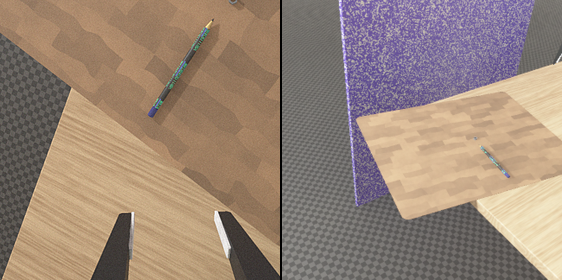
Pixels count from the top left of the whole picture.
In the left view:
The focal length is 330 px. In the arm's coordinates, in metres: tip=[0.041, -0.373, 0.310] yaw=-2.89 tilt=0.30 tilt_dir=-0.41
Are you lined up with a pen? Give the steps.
Pen: at (180, 69)
Going straight down, the gripper lands at: (211, 127)
Gap right in the image ≈ -0.039 m
Gap up in the image ≈ 0.073 m
Image right, in the arm's axes = (cos(yaw), sin(yaw)) = (cos(-2.89), sin(-2.89)) = (-0.969, -0.249)
Image up, in the arm's axes = (-sin(yaw), cos(yaw)) = (0.249, -0.969)
Move = gap right · image right + gap up · image up = -0.039 · (-0.969, -0.249) + 0.073 · (0.249, -0.969) = (0.056, -0.061) m
New position = tip + move = (0.041, -0.373) + (0.056, -0.061) = (0.097, -0.434) m
Distance to move = √(0.056² + (-0.061)²) = 0.083 m
Lined up (within 0.02 m)? 0.083 ≥ 0.02, so no
